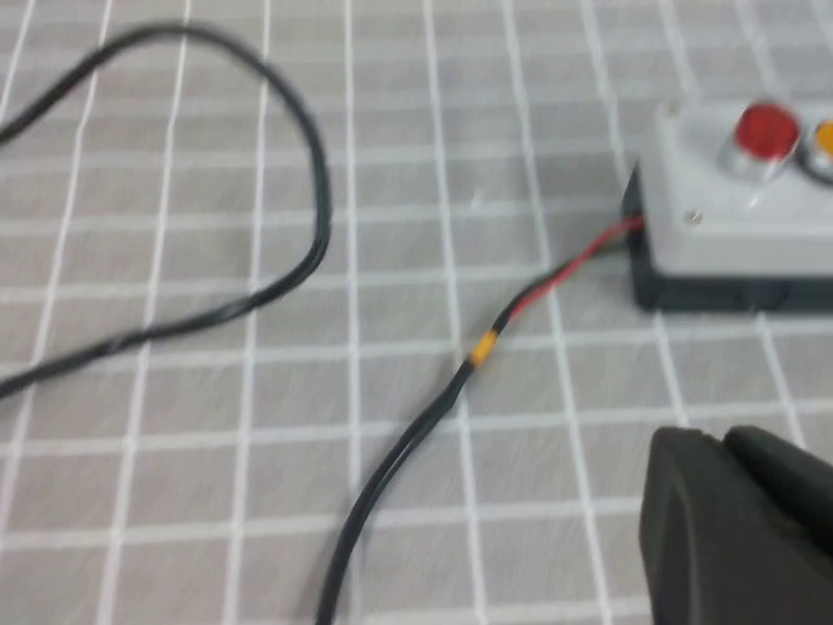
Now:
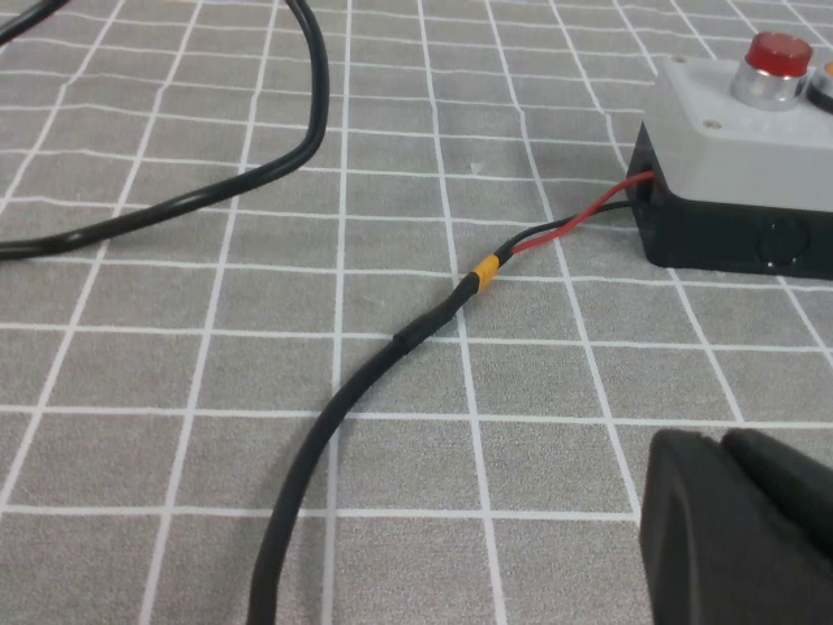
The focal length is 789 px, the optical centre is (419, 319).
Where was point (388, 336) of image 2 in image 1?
[399, 426]
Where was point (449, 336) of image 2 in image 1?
[452, 421]
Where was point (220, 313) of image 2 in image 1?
[254, 412]
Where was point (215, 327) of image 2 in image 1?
[251, 429]
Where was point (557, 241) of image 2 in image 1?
[553, 288]
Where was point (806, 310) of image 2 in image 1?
[779, 357]
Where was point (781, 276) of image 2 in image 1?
[763, 312]
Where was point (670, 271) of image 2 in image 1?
[657, 317]
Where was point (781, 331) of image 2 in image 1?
[752, 385]
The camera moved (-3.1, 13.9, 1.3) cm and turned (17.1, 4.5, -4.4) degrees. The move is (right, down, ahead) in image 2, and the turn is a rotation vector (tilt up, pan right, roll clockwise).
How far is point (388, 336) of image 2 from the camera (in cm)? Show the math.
In image 1: (399, 426)
Lens distortion: small
Without the rotation = (399, 426) rotated by (-17.1, -4.5, 4.4) degrees = (313, 681)
Disparity in y = 681 - 336 = 345 px
Pixels from centre = 681 - 319 = 362 px
Depth = (focal length * move down - pixels from centre * move ahead) / disparity = (789 * 13.9 - 362 * 1.3) / 345 = (10967.1 - 470.6) / 345 = 10496.5 / 345 = 30.4 cm
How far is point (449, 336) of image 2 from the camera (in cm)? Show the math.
In image 1: (452, 421)
Lens distortion: small
Without the rotation = (452, 421) rotated by (-17.1, -4.5, 4.4) degrees = (371, 678)
Disparity in y = 678 - 336 = 342 px
Pixels from centre = 678 - 319 = 359 px
Depth = (focal length * move down - pixels from centre * move ahead) / disparity = (789 * 13.9 - 359 * 1.3) / 342 = (10967.1 - 466.7) / 342 = 10500.4 / 342 = 30.7 cm
